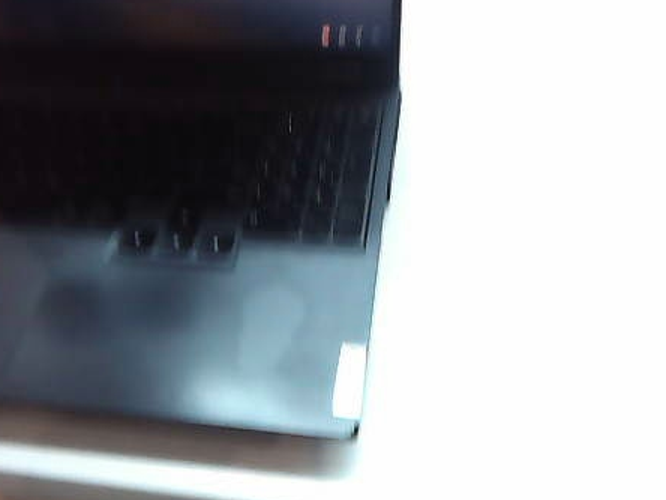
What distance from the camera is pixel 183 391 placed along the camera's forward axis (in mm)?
282

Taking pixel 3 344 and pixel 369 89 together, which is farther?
pixel 369 89

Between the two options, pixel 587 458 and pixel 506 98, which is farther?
pixel 506 98

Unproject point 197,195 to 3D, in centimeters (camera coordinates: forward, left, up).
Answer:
(36.3, 7.3, 2.9)

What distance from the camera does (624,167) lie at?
1.286ft

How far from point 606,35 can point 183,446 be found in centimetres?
39.0

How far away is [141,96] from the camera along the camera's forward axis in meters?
0.426

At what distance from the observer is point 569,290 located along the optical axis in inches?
13.19

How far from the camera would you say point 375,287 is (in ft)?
1.036

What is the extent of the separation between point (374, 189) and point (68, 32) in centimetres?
22.0

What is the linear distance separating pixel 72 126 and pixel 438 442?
28.3cm

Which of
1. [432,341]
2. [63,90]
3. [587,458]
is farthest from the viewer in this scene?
[63,90]

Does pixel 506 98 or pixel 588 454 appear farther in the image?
pixel 506 98

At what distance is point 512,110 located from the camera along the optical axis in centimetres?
43.2

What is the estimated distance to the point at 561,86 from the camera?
44.6cm

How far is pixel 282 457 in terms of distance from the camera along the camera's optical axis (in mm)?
279

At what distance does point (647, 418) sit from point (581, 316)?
5.5 cm

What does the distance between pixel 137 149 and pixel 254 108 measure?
0.241 feet

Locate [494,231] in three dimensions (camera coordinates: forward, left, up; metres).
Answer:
(0.363, -0.084, 0.009)

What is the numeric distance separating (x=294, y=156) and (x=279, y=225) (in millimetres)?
53

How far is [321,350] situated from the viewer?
293 mm

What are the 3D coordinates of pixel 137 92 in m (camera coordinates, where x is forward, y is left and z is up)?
(0.429, 0.123, 0.098)

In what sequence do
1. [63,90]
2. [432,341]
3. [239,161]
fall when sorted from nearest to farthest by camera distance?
[432,341], [239,161], [63,90]
